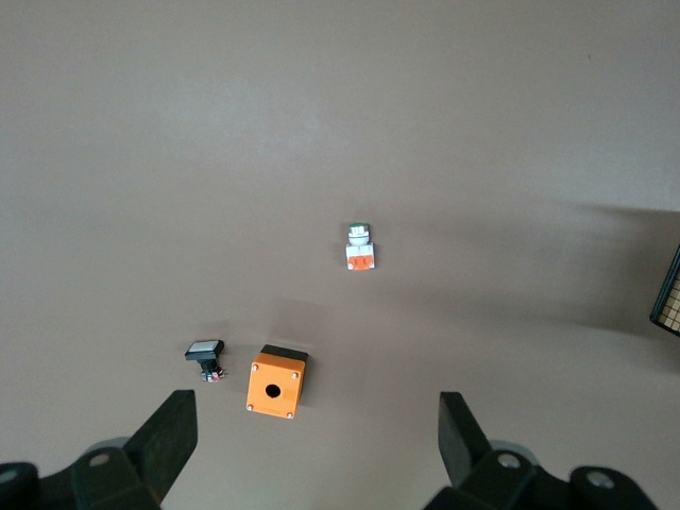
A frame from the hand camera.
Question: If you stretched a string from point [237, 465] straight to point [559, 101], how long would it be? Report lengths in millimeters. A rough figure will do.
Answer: 736

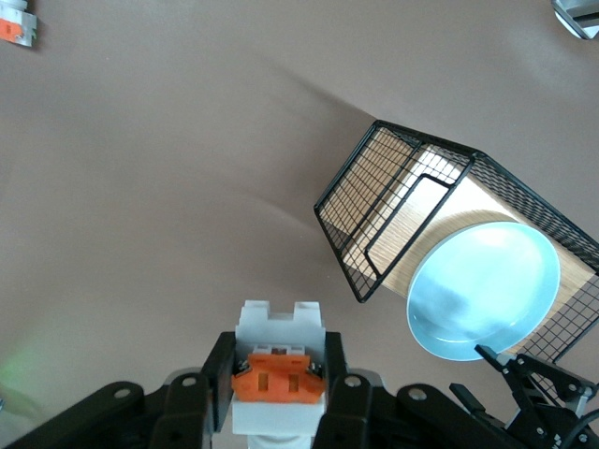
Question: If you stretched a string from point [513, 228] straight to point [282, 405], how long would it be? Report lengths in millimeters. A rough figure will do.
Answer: 358

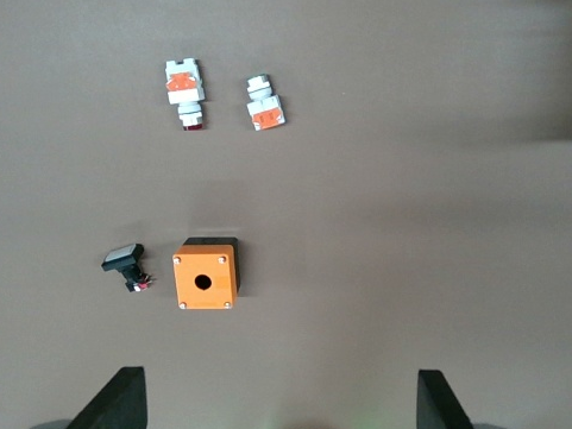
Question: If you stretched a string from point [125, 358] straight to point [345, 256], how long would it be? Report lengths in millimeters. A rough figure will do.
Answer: 374

